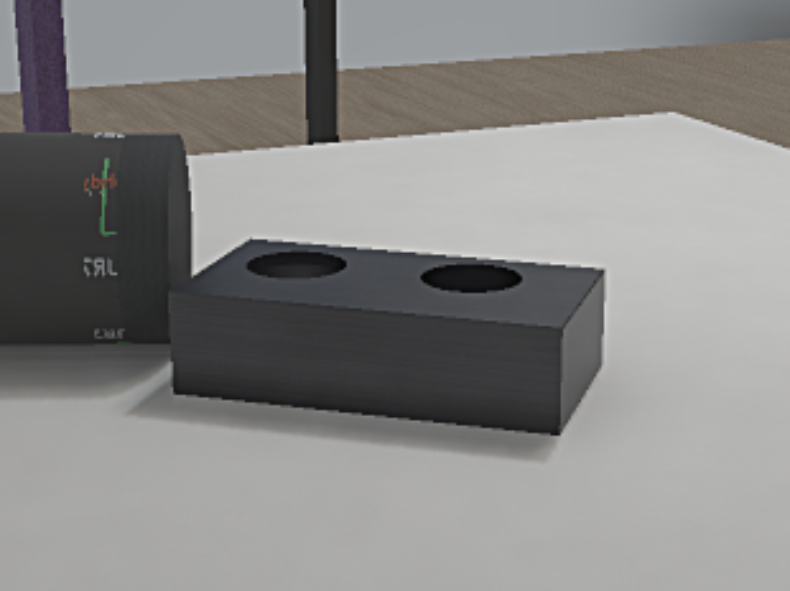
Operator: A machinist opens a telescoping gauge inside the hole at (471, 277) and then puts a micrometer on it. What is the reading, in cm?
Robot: 3.0 centimeters.
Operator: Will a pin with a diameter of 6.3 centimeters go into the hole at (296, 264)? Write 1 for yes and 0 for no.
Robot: 0
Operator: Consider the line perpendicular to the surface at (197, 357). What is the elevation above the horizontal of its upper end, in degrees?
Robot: 0°.
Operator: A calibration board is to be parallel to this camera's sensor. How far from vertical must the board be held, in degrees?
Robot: 17°.
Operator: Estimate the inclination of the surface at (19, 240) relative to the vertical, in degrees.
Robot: 14°.
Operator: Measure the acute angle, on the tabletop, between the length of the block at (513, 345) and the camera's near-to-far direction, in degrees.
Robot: 72°.
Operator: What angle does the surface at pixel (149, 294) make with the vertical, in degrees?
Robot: 15°.
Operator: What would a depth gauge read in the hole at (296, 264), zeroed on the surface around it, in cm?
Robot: 0.4 centimeters.
